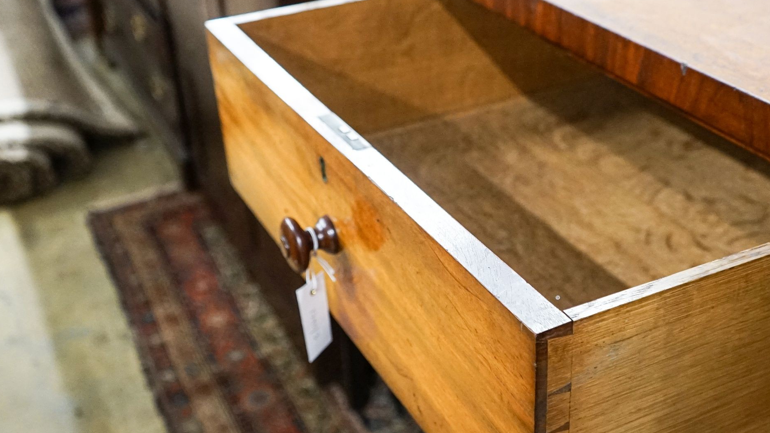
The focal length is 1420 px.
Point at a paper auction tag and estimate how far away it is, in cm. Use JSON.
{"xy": [314, 315], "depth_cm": 99.6}
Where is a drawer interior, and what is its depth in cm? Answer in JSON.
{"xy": [536, 143], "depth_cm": 110.7}
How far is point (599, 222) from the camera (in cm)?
102.2
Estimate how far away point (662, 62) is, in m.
0.901
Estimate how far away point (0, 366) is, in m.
1.654
